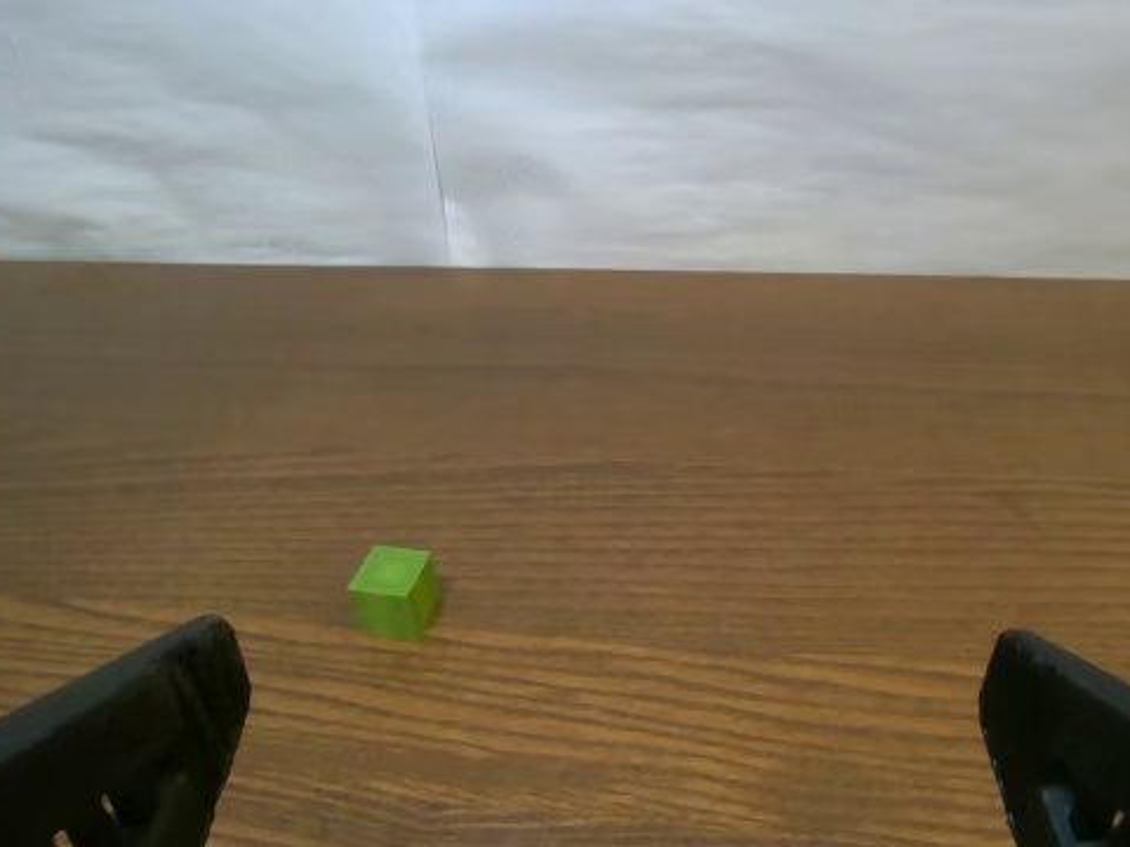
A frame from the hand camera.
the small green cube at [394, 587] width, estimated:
3.5 cm.
